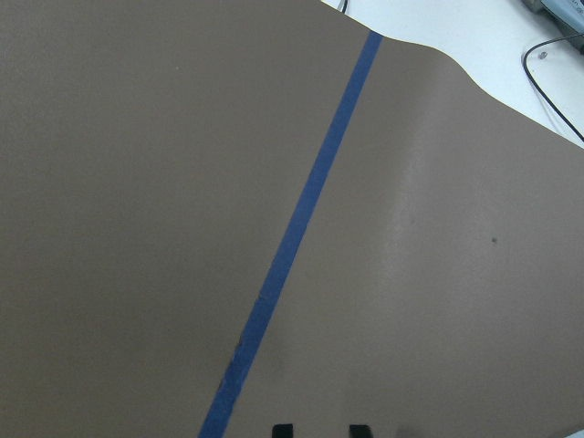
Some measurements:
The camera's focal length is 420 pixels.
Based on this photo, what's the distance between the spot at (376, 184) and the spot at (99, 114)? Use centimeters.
approx. 16.1 centimeters
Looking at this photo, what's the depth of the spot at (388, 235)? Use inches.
approx. 9.8 inches
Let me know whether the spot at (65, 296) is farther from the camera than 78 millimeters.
yes
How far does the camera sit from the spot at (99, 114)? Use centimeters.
approx. 22.4 centimeters
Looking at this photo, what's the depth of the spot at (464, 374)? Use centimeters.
approx. 23.1 centimeters
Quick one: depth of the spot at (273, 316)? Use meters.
approx. 0.212 meters
